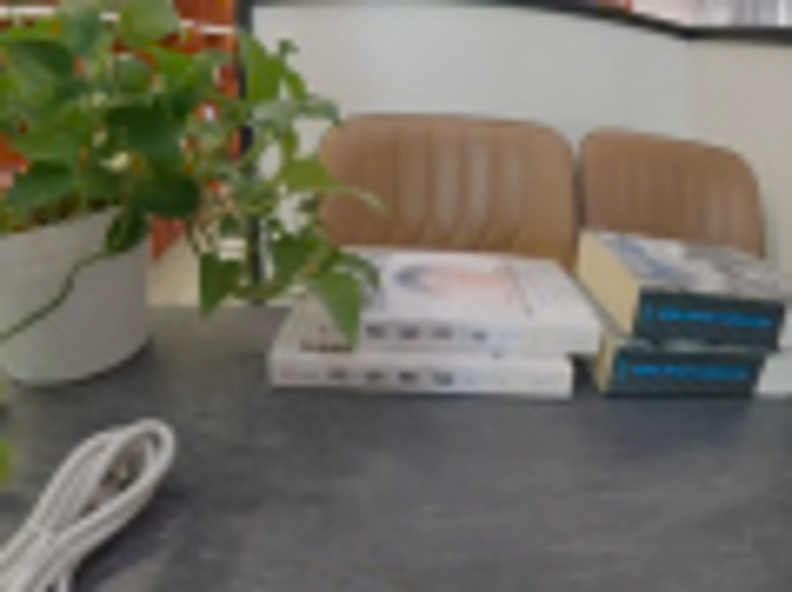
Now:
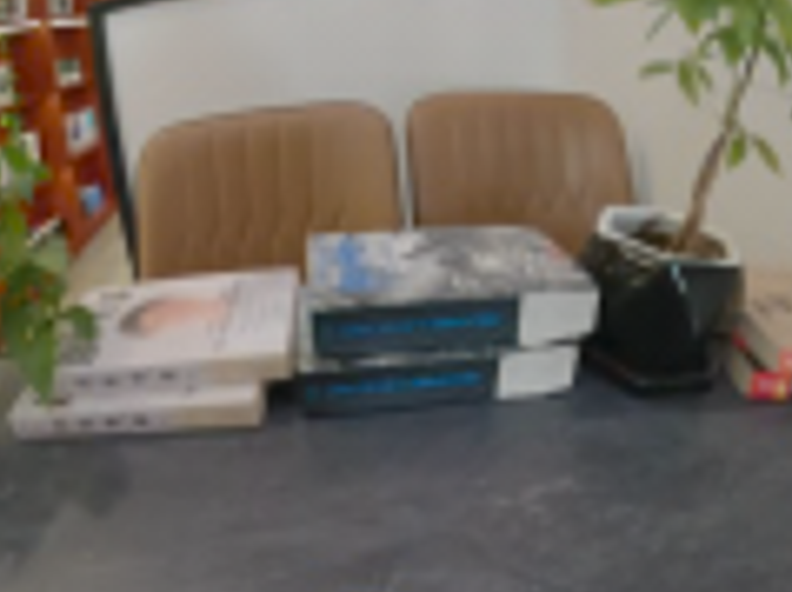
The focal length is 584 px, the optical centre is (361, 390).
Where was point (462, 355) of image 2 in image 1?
[741, 351]
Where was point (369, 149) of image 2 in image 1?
[551, 168]
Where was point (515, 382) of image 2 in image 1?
[770, 382]
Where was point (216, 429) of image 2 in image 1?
[524, 395]
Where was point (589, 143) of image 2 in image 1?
[730, 194]
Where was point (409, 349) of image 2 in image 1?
[703, 339]
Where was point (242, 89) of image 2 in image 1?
[387, 102]
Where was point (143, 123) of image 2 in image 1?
hidden
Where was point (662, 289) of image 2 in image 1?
out of view
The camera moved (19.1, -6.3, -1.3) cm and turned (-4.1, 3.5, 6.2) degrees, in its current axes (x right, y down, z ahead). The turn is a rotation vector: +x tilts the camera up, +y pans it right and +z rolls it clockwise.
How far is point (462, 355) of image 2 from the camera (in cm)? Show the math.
Match in image 1: (741, 351)
Lens distortion: too large to triangulate
Estimated depth ~ 40.4 cm
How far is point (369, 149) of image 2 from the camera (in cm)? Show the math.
Match in image 1: (551, 168)
Lens distortion: too large to triangulate
Estimated depth ~ 81.8 cm
